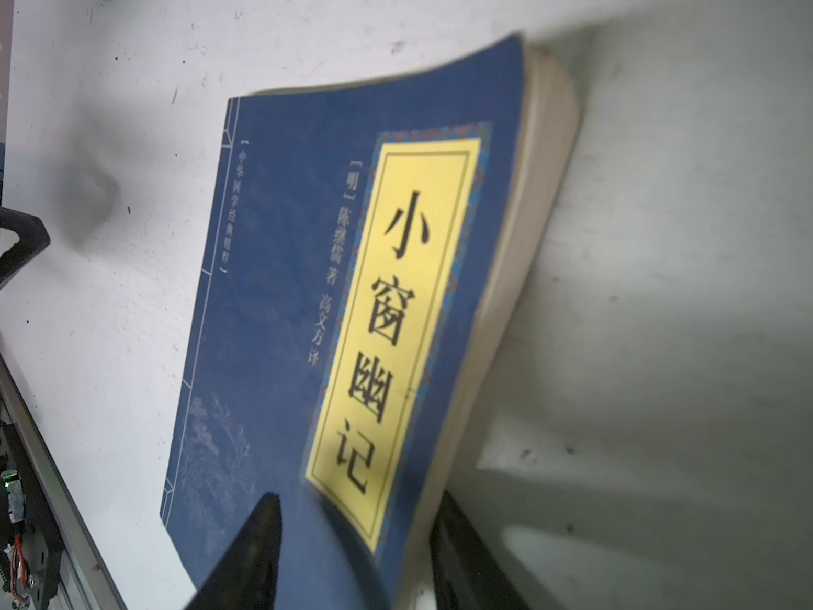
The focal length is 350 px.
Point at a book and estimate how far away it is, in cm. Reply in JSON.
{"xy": [387, 186], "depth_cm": 8.9}
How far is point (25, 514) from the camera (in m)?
0.323
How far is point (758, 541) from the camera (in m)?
0.063
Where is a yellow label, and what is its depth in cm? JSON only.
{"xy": [426, 171], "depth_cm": 8.0}
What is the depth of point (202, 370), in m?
0.155
